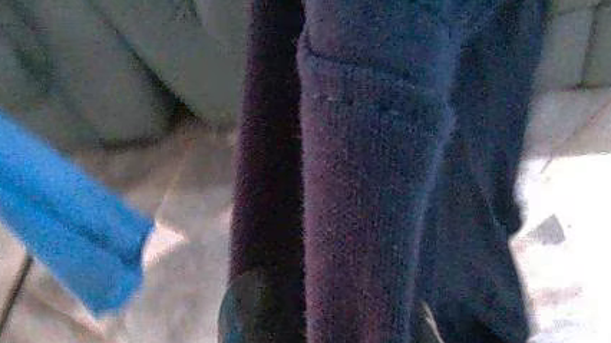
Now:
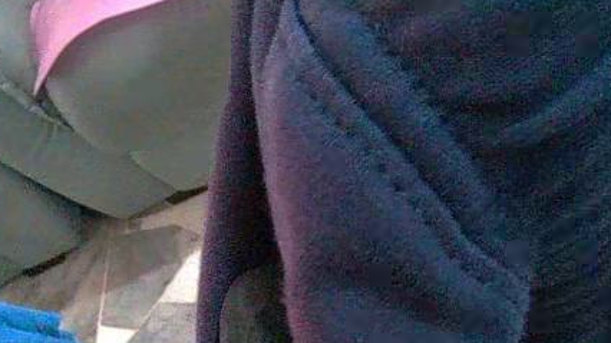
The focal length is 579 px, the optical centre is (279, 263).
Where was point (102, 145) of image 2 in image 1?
[221, 45]
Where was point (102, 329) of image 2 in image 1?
[158, 227]
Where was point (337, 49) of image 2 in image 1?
moved
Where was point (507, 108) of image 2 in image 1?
moved
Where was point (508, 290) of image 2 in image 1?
on the gripper
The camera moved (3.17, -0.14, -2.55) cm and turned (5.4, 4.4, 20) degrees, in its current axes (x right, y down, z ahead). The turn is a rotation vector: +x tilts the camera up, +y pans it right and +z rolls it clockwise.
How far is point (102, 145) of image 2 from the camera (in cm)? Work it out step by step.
In image 1: (221, 45)
Lens distortion: small
With the camera's turn undone = (221, 45) rotated by (-5.4, -4.4, -20) degrees = (118, 141)
Shift in x = 118 - 102 = 16 px
Pixels from centre = 118 - 279 = -161 px
Depth = (focal length · move right - pixels from centre · move ahead) / shift = (579 · 3.17 - (-161) · (-2.55)) / 16 = (1835.43 - 410.55) / 16 = 1424.88 / 16 = 89.1 cm
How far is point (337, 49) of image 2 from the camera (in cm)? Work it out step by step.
In image 1: it moved, so can't triangulate
Depth by eye ≈ 6.1 cm
